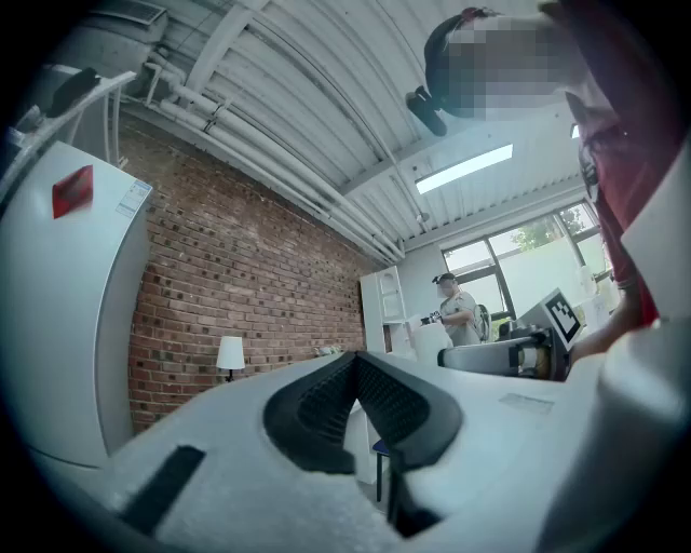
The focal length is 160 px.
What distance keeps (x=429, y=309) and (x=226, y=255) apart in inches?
112.15

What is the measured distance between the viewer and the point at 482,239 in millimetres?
2504

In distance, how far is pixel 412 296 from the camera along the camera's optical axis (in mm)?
2805

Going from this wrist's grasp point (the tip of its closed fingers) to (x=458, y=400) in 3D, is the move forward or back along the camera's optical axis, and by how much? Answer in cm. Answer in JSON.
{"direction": "back", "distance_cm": 6.1}

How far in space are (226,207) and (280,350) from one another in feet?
3.913

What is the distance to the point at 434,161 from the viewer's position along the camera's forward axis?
5.080 feet

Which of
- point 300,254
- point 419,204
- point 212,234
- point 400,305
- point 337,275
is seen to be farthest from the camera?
point 419,204

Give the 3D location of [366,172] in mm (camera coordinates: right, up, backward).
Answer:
(234, 1187, -1720)

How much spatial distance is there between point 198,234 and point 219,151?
825 millimetres

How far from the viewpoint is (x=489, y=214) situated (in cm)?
214.0

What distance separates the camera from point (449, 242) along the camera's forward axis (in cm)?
268.9

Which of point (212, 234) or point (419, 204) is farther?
point (419, 204)

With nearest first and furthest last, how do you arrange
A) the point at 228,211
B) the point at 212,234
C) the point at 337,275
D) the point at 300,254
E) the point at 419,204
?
the point at 212,234
the point at 228,211
the point at 300,254
the point at 337,275
the point at 419,204

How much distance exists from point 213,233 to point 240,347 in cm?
80.0

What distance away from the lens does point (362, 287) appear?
2.159 metres

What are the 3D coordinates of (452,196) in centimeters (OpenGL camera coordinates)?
(155.6, 114.1, -201.1)

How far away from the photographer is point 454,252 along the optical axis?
2.823m

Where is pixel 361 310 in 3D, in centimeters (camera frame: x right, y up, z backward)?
(19.4, -48.7, -212.8)

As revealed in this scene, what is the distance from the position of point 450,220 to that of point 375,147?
1897mm

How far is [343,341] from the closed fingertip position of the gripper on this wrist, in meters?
1.742

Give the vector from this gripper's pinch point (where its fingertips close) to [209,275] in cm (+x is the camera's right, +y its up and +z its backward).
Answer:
(-90.0, 4.0, -77.6)

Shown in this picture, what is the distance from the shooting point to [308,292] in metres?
1.522

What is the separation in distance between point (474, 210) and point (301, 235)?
9.095ft

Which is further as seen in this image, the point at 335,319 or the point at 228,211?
the point at 335,319

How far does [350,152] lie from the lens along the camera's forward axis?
151.3cm

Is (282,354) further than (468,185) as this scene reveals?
No

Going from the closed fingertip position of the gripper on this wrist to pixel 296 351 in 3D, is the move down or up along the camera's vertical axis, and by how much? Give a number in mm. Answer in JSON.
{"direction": "down", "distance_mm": 586}
